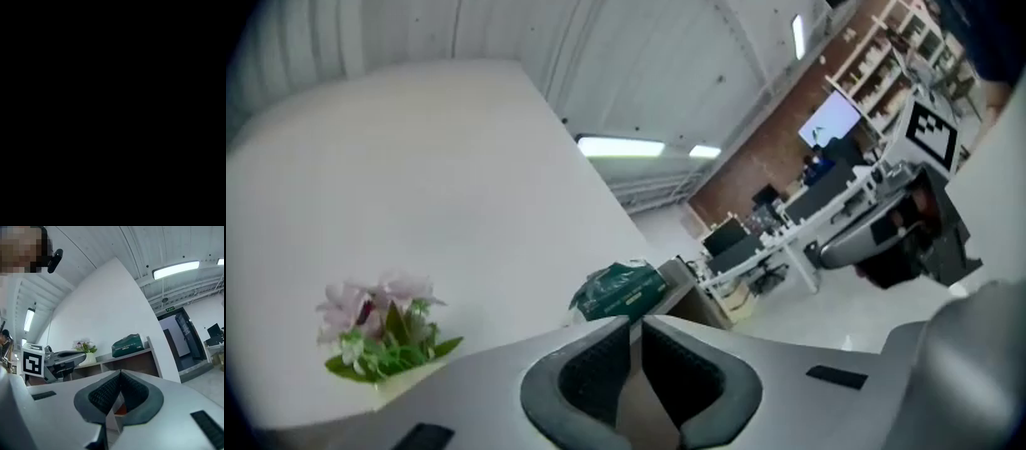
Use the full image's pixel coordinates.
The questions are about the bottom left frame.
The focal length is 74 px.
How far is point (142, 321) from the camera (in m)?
0.465
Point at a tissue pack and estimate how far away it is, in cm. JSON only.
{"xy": [128, 345], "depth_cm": 34.3}
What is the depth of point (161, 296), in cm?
202.6
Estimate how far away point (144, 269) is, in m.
1.276
